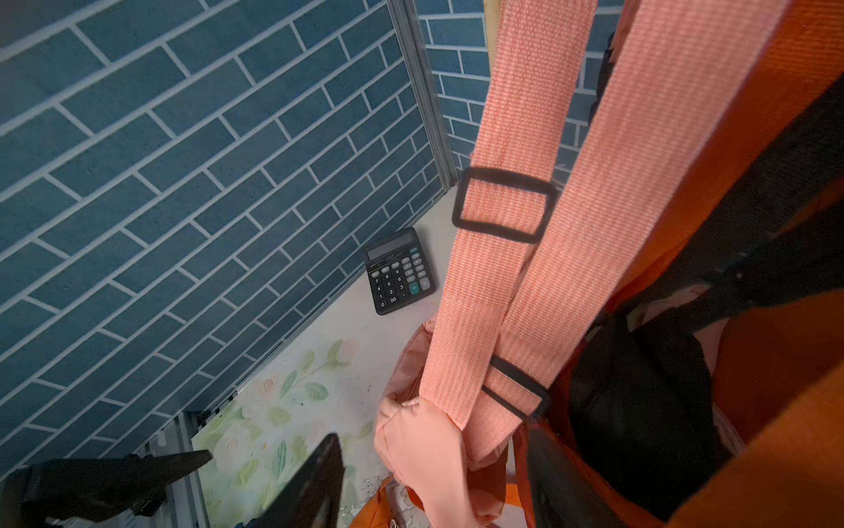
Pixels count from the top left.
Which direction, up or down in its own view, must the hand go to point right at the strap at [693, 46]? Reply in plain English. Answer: For the jaws to point directly at the strap at [693, 46], the camera frame direction is up.
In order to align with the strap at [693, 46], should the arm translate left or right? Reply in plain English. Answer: With respect to the fingers, the strap at [693, 46] is located on the right.
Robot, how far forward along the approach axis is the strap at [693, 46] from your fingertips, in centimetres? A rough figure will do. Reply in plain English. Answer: The fingertips would draw even with the strap at [693, 46] after a forward move of 5 centimetres.
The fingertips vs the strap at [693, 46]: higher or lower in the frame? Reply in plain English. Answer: In the frame, the fingertips appear lower than the strap at [693, 46].
